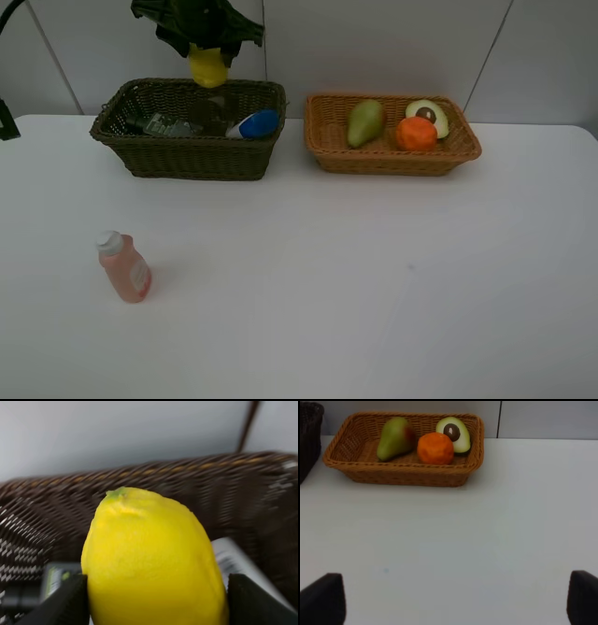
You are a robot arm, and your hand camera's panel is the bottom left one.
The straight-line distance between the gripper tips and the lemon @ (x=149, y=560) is 0.040 m.
